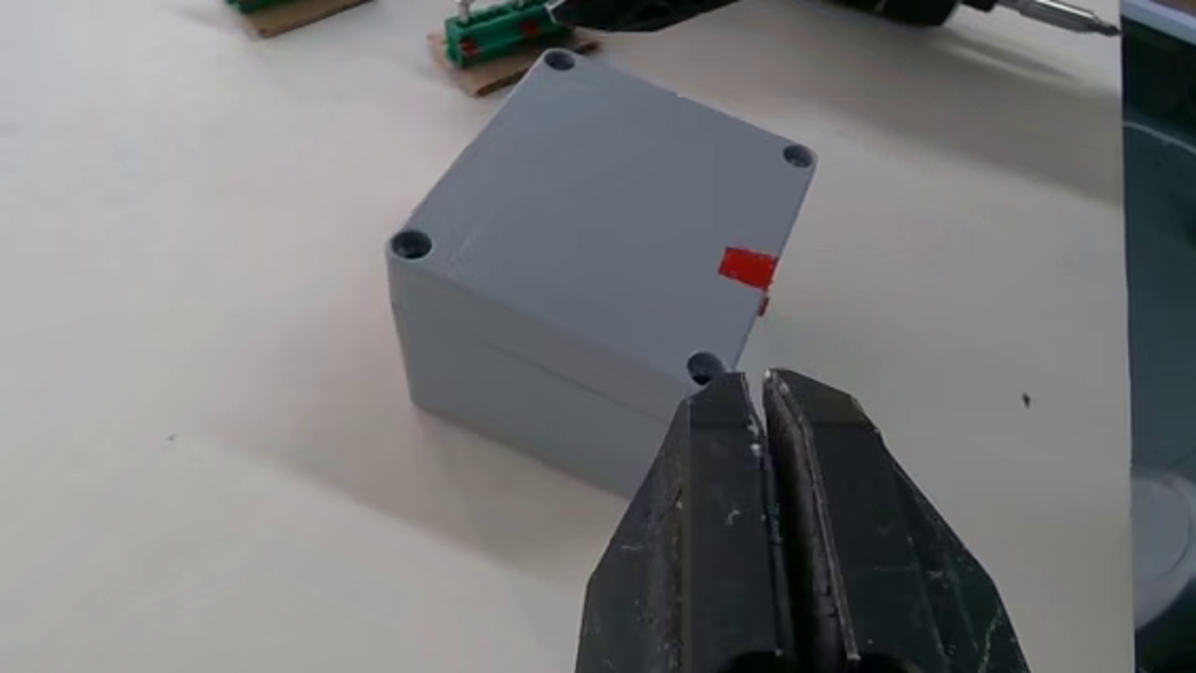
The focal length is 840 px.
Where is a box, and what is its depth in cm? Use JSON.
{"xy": [555, 382], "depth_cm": 17.2}
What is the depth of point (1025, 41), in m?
0.348
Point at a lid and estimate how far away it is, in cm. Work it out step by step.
Pixel: (600, 195)
Edge pixels: (464, 152), (769, 277)
Span in the image = √((769 − 464)² + (277 − 152)²) = 330 px
True span ≈ 7.0 cm
Depth = focal length × true span ÷ span in the image = 840 × 7.0 ÷ 330 = 17.8 cm
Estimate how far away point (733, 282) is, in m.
0.172
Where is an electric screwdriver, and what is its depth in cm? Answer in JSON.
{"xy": [1015, 5], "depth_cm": 32.8}
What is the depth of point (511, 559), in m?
0.188
